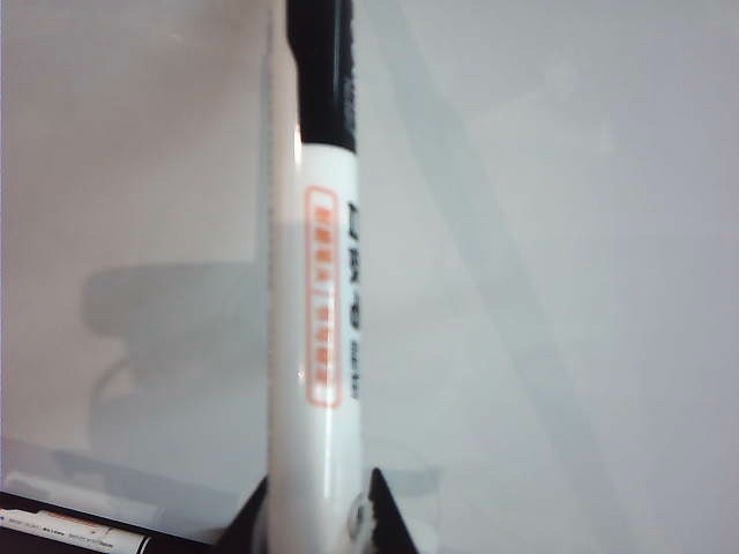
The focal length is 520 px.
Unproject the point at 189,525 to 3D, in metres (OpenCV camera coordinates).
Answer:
(-0.117, 0.158, 0.332)

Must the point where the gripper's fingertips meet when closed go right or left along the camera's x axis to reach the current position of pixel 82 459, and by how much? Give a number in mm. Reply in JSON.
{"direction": "left", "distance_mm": 158}

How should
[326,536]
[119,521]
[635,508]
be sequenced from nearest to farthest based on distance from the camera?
1. [326,536]
2. [635,508]
3. [119,521]

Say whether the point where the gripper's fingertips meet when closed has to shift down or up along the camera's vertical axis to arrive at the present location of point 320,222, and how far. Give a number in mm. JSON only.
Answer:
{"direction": "up", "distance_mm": 46}

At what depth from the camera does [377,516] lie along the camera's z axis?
0.083m

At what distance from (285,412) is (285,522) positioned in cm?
1.6

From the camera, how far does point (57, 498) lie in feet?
1.117

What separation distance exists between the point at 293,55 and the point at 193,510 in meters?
0.305

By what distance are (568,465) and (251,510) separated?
209 mm

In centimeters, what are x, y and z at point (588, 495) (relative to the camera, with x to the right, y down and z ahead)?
(10.1, 10.5, 25.2)

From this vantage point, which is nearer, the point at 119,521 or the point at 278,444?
the point at 278,444

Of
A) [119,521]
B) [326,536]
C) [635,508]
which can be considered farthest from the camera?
[119,521]

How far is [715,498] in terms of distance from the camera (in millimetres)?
250

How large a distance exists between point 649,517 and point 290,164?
256 millimetres

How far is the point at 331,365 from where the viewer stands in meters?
0.085

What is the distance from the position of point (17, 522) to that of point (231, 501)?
0.529 feet

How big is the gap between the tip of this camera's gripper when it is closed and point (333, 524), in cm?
1.6

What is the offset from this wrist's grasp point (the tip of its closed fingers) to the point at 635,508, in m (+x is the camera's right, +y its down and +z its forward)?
(0.133, 0.074, 0.155)

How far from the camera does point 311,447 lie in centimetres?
8.2

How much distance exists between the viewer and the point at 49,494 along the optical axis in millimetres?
338

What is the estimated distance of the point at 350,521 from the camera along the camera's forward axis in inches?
3.20

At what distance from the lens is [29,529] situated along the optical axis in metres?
0.342

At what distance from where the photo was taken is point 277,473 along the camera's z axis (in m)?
0.083

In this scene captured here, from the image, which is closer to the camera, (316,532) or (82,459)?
(316,532)

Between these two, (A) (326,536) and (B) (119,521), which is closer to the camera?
(A) (326,536)

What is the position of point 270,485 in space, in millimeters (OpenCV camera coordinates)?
(-17, 33, 84)

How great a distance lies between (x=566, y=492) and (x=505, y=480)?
29 millimetres
